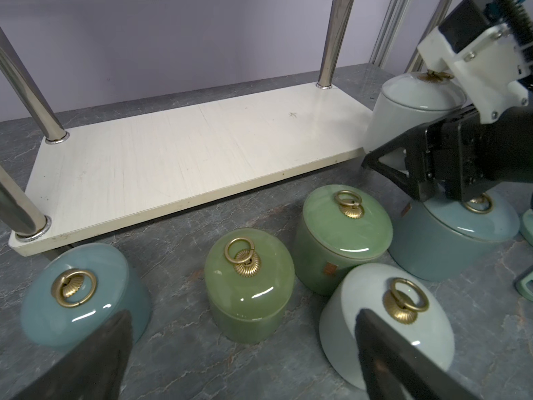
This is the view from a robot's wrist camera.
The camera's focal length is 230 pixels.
Would the pale blue tea canister at (x=89, y=284) remain out ahead of the end effector after it moves 0.11 m forward?
no
L/R offset to the pale blue tea canister at (x=89, y=284) from the tips? Use a full sentence.
With respect to the gripper tips, the lateral displacement of the pale blue tea canister at (x=89, y=284) is 0.111 m to the left.
To center the gripper's aim on the chrome post at (x=8, y=64), which vertical direction in the camera picture? Use a full sentence.
For pointing at the chrome post at (x=8, y=64), the required shift in the wrist image is up.
Determine whether the green canister at (x=250, y=266) is within 0.2 m of the end-effector fingertips.
yes
lateral offset of the chrome post at (x=8, y=64) from the gripper fingers? Use a full sentence.
To line the gripper up with the chrome post at (x=8, y=64), it needs to move 0.259 m to the left.
